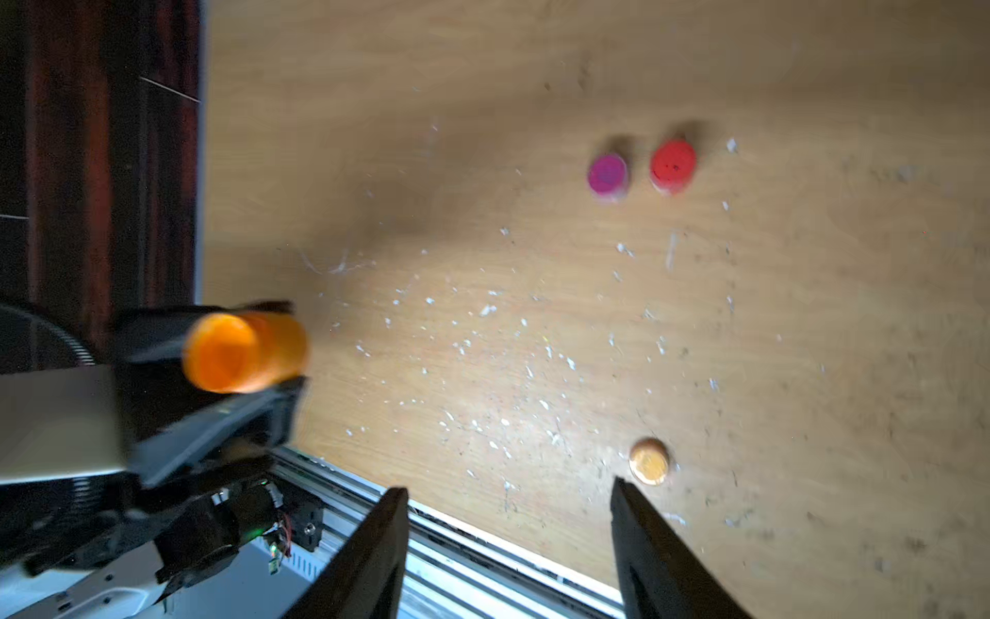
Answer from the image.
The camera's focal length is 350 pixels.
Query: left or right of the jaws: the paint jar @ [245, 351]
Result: left
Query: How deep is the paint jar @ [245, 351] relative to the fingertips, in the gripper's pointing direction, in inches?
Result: 2
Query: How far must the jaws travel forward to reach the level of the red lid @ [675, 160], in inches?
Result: 9
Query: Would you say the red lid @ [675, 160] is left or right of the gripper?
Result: right
